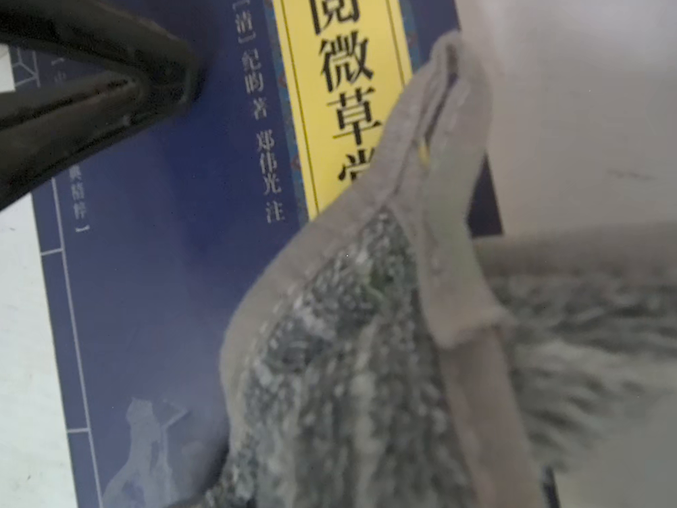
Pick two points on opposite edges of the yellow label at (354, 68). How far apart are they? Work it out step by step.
True size ≈ 3.2 cm
Opposite edges: (285, 80), (409, 59)
Size in the image = √((409 - 285)² + (80 - 59)²) = 126 px
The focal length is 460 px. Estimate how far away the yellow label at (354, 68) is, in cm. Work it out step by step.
Depth = focal length × true size / size in the image = 460 × 3.2 / 126 = 11.7 cm
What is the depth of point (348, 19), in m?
0.114
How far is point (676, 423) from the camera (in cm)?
10.0
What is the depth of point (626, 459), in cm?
10.3
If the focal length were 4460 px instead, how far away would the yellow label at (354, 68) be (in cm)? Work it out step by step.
Depth = focal length × true size / size in the image = 4460 × 3.2 / 126 = 113.3 cm
